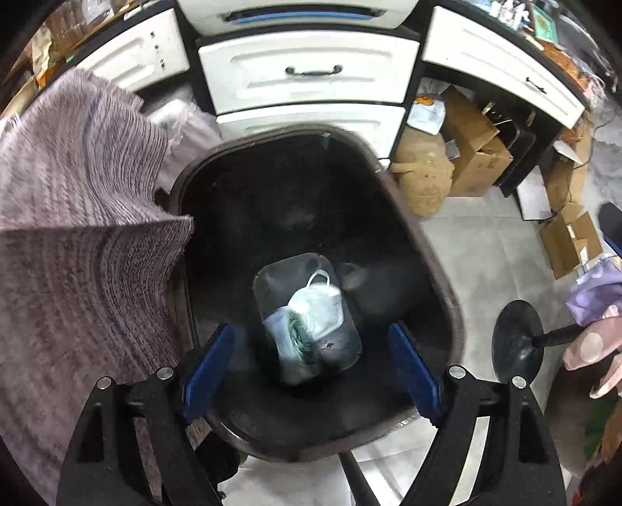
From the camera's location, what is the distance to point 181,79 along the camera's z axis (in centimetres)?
33.0

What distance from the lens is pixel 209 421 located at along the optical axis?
0.13 m

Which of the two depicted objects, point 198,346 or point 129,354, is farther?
point 198,346

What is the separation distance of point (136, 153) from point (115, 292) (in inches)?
4.08

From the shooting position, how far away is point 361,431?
129 millimetres

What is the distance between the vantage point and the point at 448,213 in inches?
32.94

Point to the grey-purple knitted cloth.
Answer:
(77, 241)

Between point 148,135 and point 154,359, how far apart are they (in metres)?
0.16

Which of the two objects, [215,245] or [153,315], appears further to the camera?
[215,245]

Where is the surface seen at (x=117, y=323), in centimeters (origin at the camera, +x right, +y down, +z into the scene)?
(-9.8, 3.1, 8.8)

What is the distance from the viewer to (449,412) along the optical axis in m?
0.05

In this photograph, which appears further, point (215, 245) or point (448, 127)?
point (448, 127)

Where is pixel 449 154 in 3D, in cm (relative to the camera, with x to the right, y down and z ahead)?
(53.3, -41.4, 74.7)

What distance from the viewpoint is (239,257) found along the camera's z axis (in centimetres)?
38.0

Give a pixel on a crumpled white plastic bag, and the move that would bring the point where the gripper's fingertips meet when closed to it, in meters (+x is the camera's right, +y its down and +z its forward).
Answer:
(318,307), offset (0.012, 0.046, 0.279)

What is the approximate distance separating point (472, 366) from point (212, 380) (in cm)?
85.3

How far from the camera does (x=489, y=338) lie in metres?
0.65

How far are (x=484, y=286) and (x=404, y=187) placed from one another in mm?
482

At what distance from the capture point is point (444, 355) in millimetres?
159
